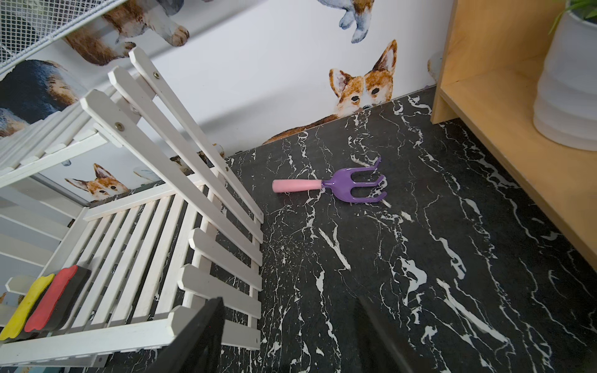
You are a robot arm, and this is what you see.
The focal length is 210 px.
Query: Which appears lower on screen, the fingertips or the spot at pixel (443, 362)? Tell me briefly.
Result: The spot at pixel (443, 362) is lower in the frame.
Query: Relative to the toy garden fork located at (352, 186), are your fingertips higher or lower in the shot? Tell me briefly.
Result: The fingertips are lower in the shot.
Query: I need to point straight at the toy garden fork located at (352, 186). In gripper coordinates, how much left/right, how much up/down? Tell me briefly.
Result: Move 11.1 cm right and 7.7 cm down.
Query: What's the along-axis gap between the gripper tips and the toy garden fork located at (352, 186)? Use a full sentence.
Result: Along where the gripper points, the separation between its tips and the toy garden fork located at (352, 186) is 28.0 cm.
